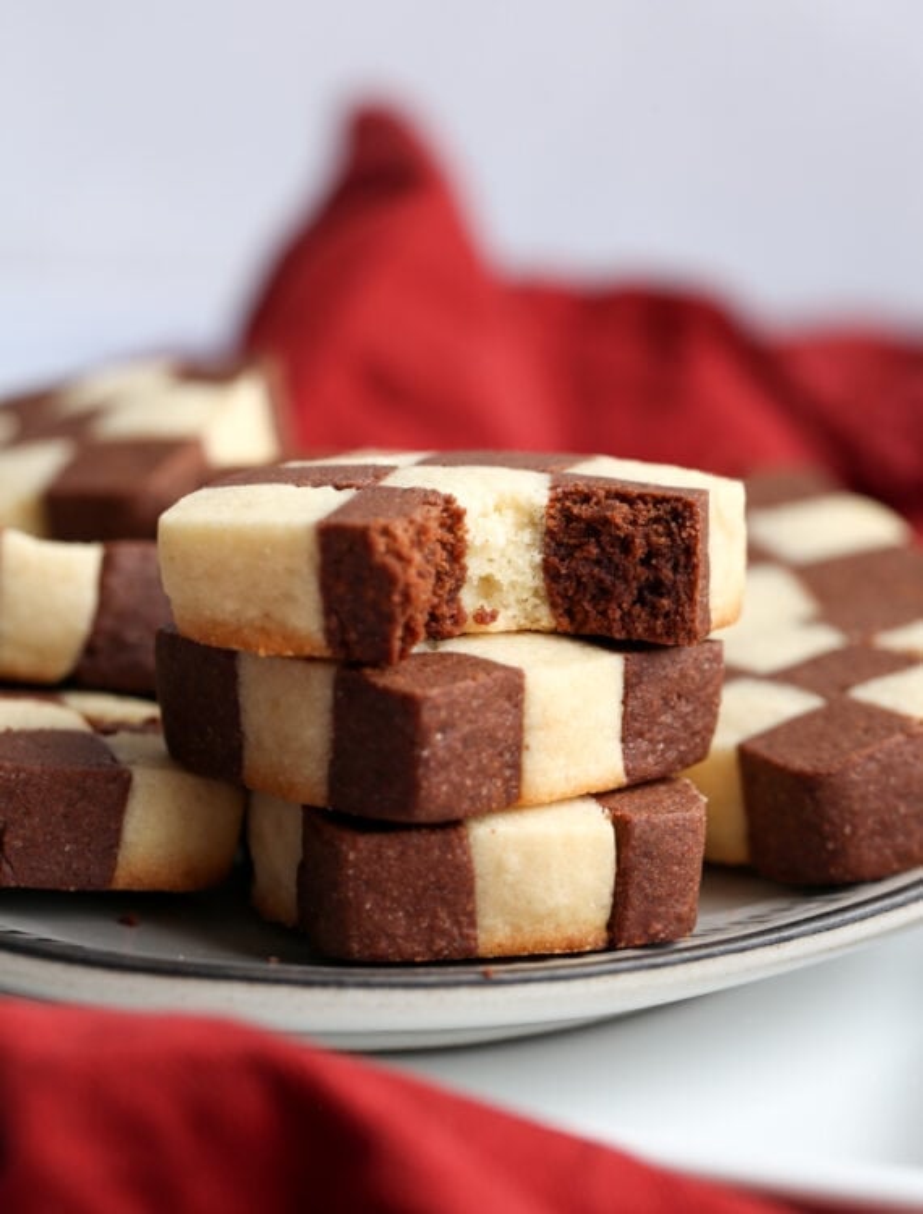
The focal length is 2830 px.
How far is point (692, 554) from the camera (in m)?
0.289
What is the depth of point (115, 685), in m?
0.326
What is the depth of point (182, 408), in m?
0.373
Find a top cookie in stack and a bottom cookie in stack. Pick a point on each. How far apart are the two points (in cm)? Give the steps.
Top cookie in stack: at (450, 554), depth: about 28.9 cm
Bottom cookie in stack: at (484, 876), depth: about 28.5 cm
Gap across the image: about 3.3 cm
Depth gap = 28.9 - 28.5 = 0.4 cm
Straight-line distance = sqrt(gap across the image^2 + depth gap^2) = sqrt(3.3^2 + 0.4^2) = 3.3 cm
